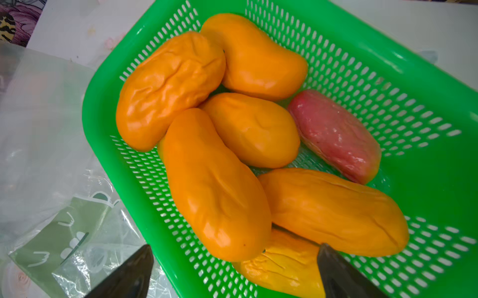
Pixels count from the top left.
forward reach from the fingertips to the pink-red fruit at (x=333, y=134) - 11.2 cm
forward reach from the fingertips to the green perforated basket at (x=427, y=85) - 7.7 cm
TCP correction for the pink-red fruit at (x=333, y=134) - 10.7 cm to the right, 2.6 cm up
